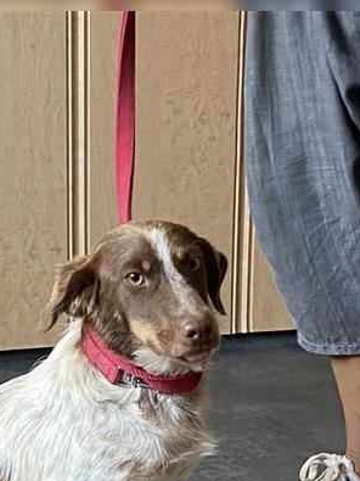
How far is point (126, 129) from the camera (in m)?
1.626
